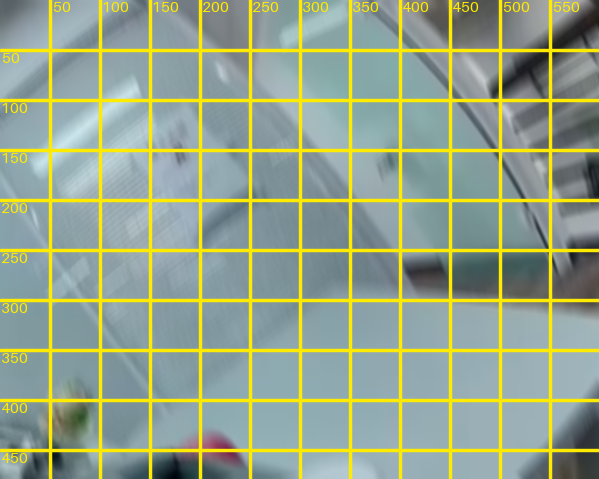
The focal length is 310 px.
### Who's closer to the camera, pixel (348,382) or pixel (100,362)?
Pixel (348,382), it seems.

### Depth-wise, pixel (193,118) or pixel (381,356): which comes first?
The closer one is pixel (381,356).

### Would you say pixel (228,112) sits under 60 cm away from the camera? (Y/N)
N

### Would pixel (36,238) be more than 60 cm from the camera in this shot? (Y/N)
Y

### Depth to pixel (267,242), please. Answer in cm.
The depth is 129.1 cm.

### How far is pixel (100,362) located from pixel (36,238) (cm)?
Roughly 63.8 cm in a straight line.

